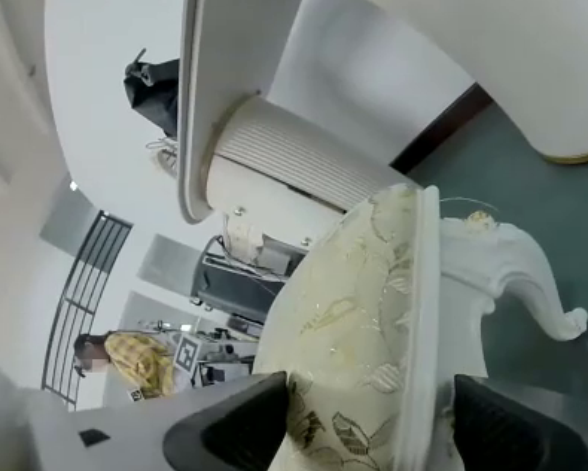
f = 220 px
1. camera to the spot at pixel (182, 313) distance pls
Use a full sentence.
Along the camera's viewing axis, the spot at pixel (182, 313) is 356.9 cm out.
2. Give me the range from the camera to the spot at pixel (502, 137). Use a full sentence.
The camera is separated from the spot at pixel (502, 137) by 47.8 cm.
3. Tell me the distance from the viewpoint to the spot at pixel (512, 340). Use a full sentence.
The photo places the spot at pixel (512, 340) at a depth of 25.7 cm.
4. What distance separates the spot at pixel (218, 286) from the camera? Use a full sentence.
The spot at pixel (218, 286) appears at a camera distance of 212.8 cm.
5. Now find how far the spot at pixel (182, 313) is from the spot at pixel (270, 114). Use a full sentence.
The straight-line distance between the spot at pixel (270, 114) and the spot at pixel (182, 313) is 373.5 cm.
